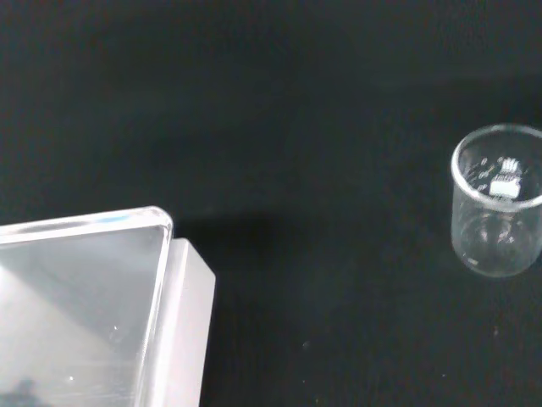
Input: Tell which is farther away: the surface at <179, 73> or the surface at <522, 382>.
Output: The surface at <179, 73>
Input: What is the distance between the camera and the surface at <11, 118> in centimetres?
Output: 51.3 cm
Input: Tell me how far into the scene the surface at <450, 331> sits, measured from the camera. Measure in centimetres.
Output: 29.4 cm
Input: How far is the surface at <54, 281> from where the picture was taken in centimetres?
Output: 28.3 cm
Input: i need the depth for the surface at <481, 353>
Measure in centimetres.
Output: 28.3 cm
